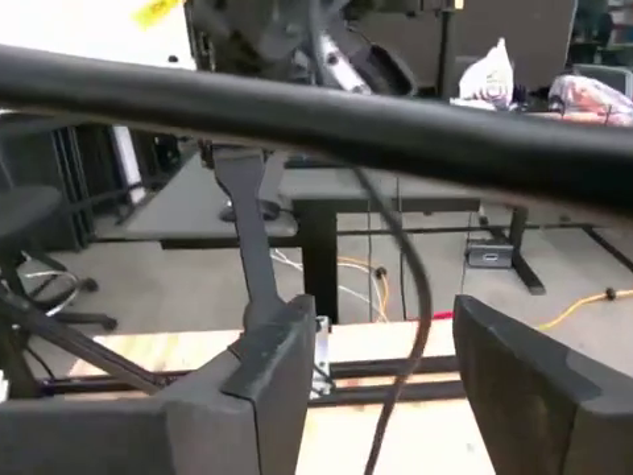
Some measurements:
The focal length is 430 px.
depth from camera for pixel (83, 318)
Answer:
1.99 metres
Give the depth of pixel (210, 280) relative to the camera.
Answer:
2.38 metres
Of pixel (462, 284) and pixel (590, 236), which is a longer way from the camera?
Answer:
pixel (590, 236)
Pixel (67, 139) to pixel (210, 280), how far?
Answer:
1.20 metres
How far apart are pixel (83, 318) and pixel (462, 284) in real space, point to point?
Answer:
1.86 metres
What's the distance to pixel (218, 65) from the camera position?
Answer:
0.29 metres
For this image, determine the depth of pixel (30, 203).
Answer:
1.81 metres
